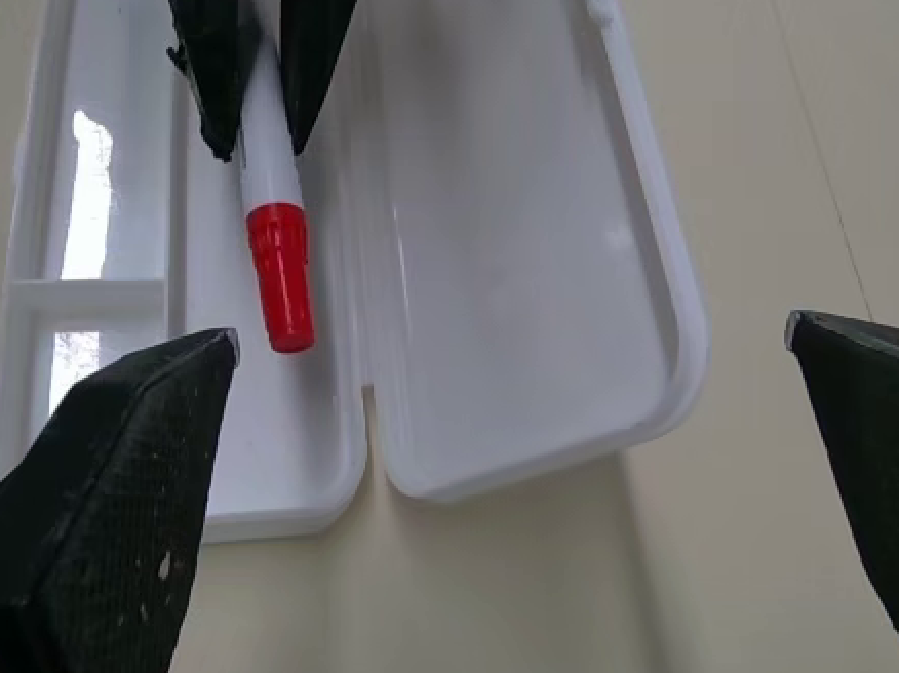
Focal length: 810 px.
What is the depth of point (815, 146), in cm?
31.9
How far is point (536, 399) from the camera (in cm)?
17.0
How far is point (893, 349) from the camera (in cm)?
8.0
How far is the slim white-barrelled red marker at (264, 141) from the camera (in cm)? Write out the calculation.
Physical size ≈ 1.2 cm
Opposite edges: (238, 145), (291, 137)
Size in the image = √((291 − 238)² + (145 − 137)²) = 54 px
Depth = focal length × physical size ÷ size in the image = 810 × 1.2 ÷ 54 = 18.0 cm
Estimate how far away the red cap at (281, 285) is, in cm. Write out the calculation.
Physical size ≈ 3.3 cm
Opposite edges: (274, 203), (288, 352)
Size in the image = √((288 − 274)² + (352 − 203)²) = 150 px
Depth = focal length × physical size ÷ size in the image = 810 × 3.3 ÷ 150 = 17.8 cm
